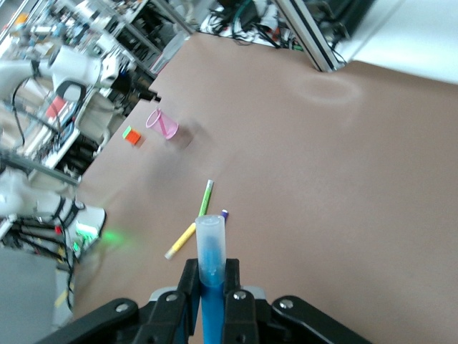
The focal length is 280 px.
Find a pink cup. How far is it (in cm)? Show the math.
Position in the image: (158, 121)
Endpoints: (150, 115), (173, 134)
Size in the image = sqrt((173 - 150)**2 + (134 - 115)**2) = 30 px
Physical size ~ 12.3 cm
Depth = focal length * physical size / size in the image = 280 * 12.3 / 30 = 114.8 cm
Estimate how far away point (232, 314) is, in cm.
10.2
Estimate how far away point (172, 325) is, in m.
0.094
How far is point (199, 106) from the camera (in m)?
1.124
